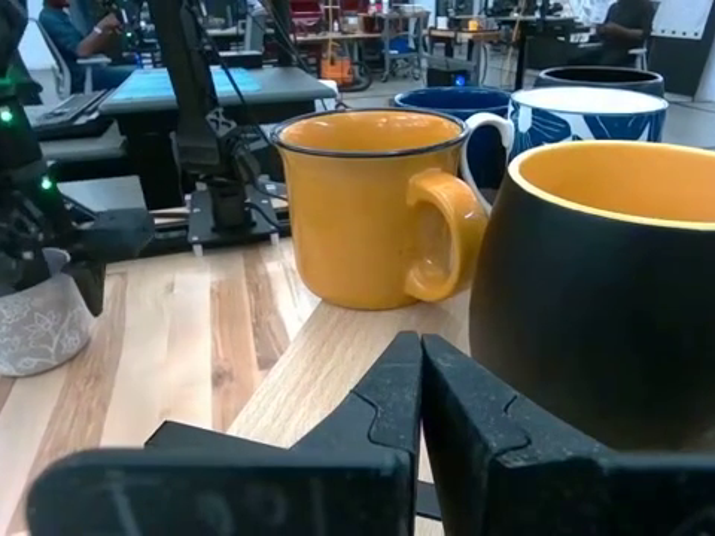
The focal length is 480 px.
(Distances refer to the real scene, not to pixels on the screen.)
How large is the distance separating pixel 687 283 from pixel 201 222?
663mm

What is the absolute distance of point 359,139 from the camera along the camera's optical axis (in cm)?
29.1

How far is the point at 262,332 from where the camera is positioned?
50.4cm

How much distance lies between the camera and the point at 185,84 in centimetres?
58.3

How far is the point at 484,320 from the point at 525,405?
10.2 cm

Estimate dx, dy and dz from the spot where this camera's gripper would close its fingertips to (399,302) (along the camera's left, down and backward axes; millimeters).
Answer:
(-11, 0, -166)

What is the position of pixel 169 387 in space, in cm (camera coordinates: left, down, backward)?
(17.1, 10.9, -44.0)

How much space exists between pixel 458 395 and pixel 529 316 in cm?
8.4

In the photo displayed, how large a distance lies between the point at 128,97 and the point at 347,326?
132.0cm

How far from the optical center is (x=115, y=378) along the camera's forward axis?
0.47 m

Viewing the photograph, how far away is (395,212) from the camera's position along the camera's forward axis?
0.25 m

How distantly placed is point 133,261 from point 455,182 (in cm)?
57.6

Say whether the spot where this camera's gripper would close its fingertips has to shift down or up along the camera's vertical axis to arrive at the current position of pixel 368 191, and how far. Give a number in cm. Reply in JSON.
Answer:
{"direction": "up", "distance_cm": 5.8}

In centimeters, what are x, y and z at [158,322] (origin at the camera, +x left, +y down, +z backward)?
(21.9, 6.0, -53.7)

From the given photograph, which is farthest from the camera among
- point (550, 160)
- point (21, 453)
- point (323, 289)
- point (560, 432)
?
point (21, 453)

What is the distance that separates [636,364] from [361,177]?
0.15 meters

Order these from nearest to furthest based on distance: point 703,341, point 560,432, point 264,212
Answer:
point 560,432 → point 703,341 → point 264,212

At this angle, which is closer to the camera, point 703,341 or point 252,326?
point 703,341

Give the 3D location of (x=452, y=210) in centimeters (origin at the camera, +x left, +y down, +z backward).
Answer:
(-4.4, -2.6, -22.2)

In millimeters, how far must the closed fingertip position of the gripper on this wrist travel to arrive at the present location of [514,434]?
48

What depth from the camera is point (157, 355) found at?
1.594 ft

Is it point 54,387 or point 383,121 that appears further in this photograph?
point 54,387

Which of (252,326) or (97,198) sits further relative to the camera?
(97,198)

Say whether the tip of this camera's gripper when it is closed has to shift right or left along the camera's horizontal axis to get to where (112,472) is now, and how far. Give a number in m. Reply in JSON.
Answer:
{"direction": "left", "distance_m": 0.031}

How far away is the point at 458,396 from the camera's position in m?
0.07

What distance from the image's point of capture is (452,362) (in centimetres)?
8.7

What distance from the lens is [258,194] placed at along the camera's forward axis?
75.8cm
